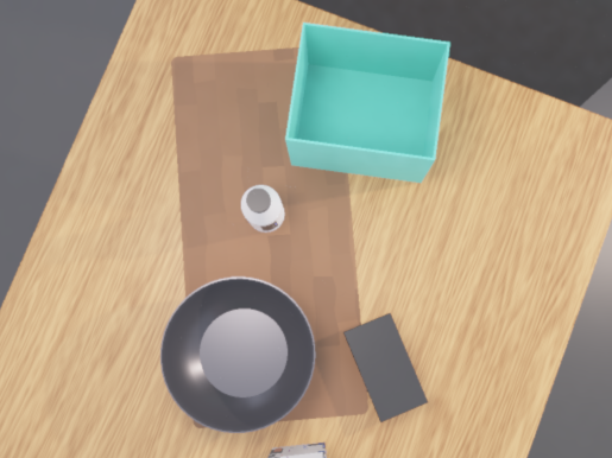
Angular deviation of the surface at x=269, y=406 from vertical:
41 degrees
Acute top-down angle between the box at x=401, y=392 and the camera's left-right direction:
68 degrees
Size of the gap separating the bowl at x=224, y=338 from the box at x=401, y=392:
4.6 centimetres
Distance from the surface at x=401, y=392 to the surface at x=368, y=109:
38.9 centimetres
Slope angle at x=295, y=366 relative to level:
43 degrees
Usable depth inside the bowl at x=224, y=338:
6.5 centimetres
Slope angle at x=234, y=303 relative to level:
39 degrees
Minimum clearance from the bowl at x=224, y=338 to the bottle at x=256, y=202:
6.8 centimetres
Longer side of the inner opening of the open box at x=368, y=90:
17.6 centimetres
